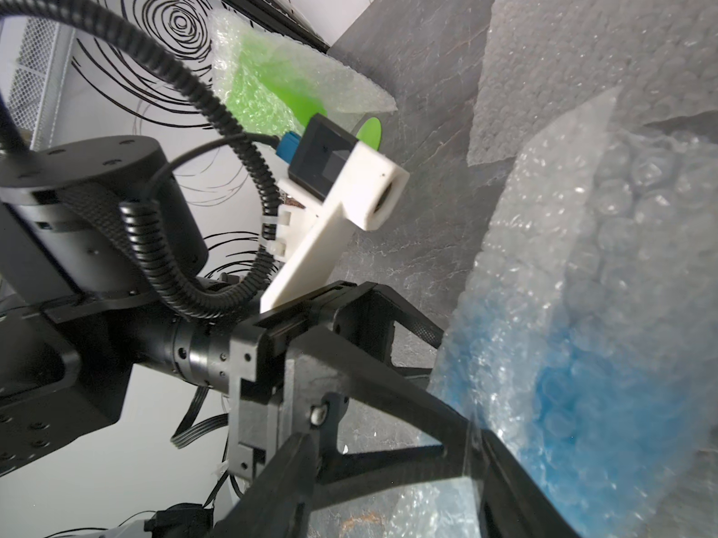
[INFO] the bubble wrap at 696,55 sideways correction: 145 mm right
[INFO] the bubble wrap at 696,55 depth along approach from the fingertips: 113 mm
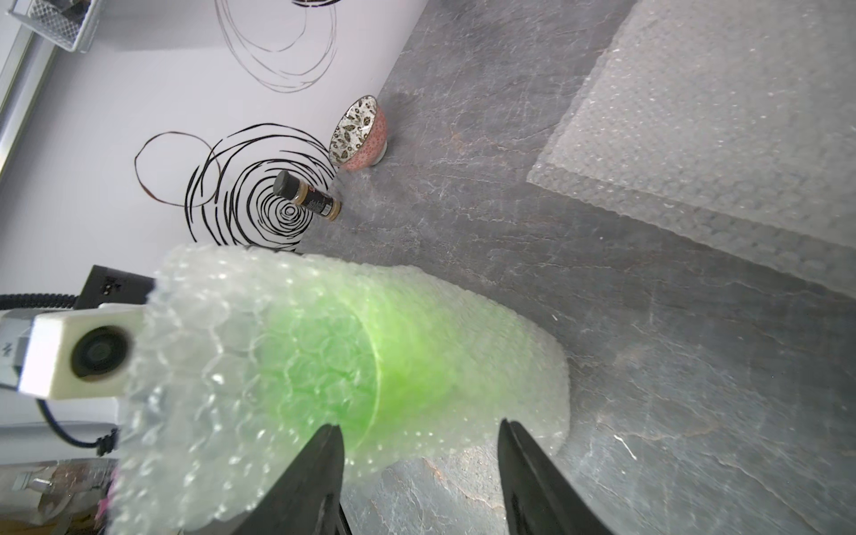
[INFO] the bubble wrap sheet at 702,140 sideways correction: 202 mm right
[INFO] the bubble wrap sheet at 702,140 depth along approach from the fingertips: 170 mm
